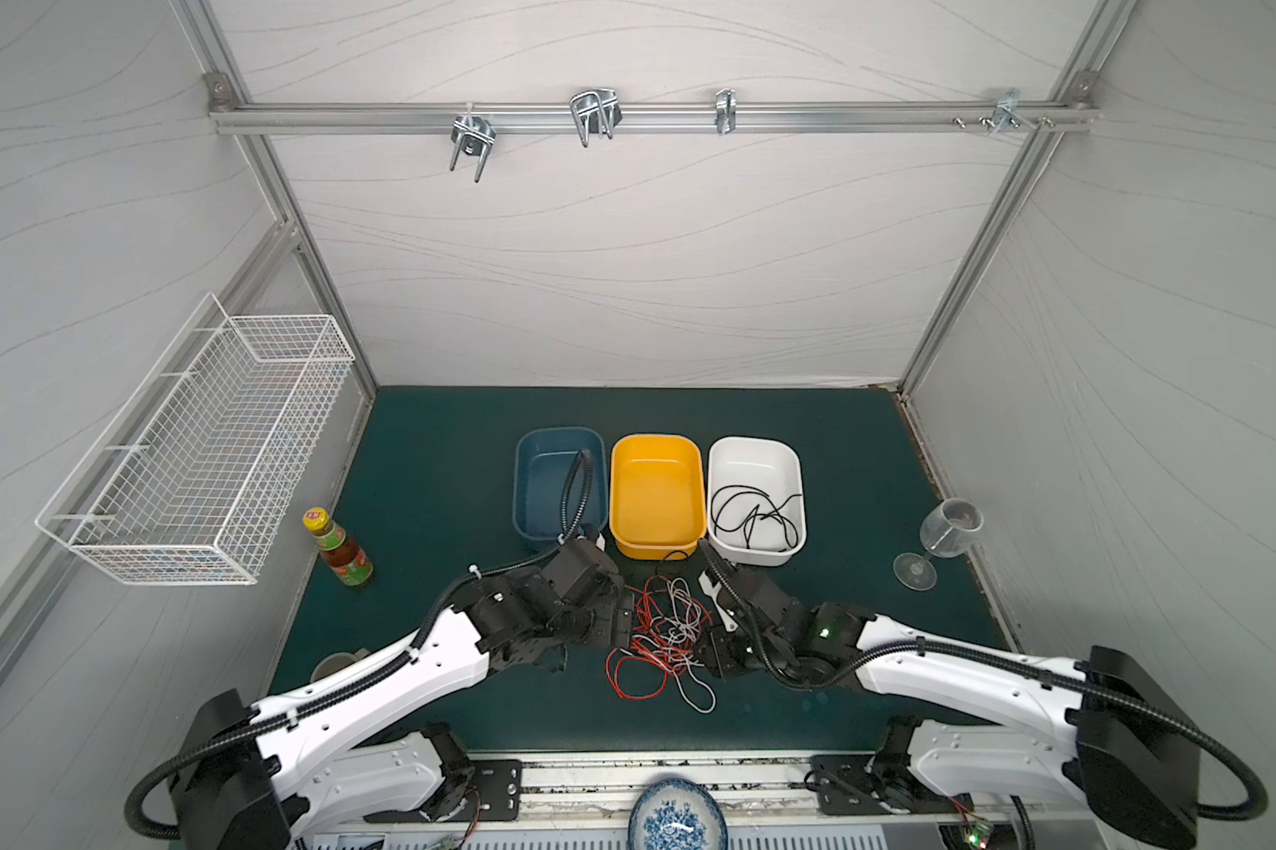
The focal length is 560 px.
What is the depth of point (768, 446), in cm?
109.1
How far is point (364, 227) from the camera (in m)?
0.97
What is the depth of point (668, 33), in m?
0.76
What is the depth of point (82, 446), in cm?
58.0
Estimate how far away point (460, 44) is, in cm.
77.3
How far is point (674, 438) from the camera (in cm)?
107.3
